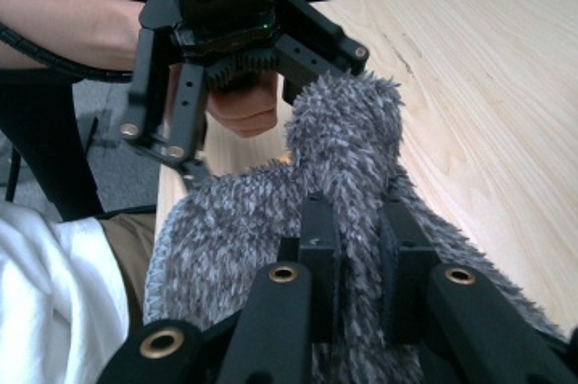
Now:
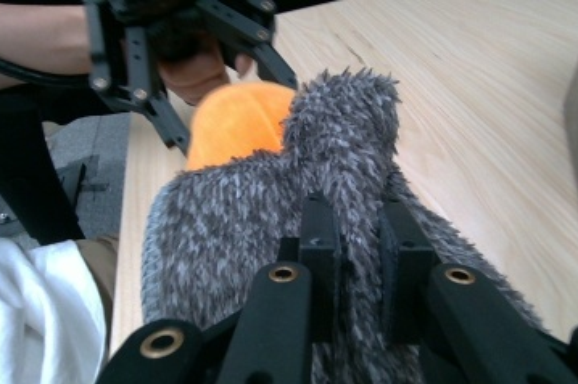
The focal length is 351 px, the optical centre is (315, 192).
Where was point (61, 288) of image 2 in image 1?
[86, 271]
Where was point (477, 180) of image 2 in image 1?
[522, 226]
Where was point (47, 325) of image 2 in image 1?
[74, 312]
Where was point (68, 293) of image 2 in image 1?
[92, 277]
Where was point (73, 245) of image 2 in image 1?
[98, 226]
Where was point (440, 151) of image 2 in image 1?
[486, 187]
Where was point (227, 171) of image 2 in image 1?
moved
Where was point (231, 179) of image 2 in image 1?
moved
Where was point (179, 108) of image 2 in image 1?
hidden
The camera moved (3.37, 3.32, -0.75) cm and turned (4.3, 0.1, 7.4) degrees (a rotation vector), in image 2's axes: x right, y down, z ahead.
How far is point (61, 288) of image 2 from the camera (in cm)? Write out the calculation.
In image 1: (86, 271)
Lens distortion: small
With the camera's turn undone = (86, 271) rotated by (-4.3, -0.1, -7.4) degrees = (94, 329)
Parallax in y = 329 - 288 = 41 px
Pixels from centre = 329 - 192 = 137 px
Depth = (focal length * move down - pixels from centre * move ahead) / parallax = (351 * 3.32 - 137 * (-0.75)) / 41 = (1165.32 - (-102.75)) / 41 = 1268.07 / 41 = 30.9 cm
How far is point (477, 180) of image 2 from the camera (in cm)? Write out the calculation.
In image 1: (522, 226)
Lens distortion: small
With the camera's turn undone = (522, 226) rotated by (-4.3, -0.1, -7.4) degrees = (527, 225)
Parallax in x = 527 - 477 = 50 px
Pixels from centre = 527 - 315 = 212 px
Depth = (focal length * move right - pixels from centre * move ahead) / parallax = (351 * 3.37 - 212 * (-0.75)) / 50 = (1182.87 - (-159)) / 50 = 1341.87 / 50 = 26.8 cm
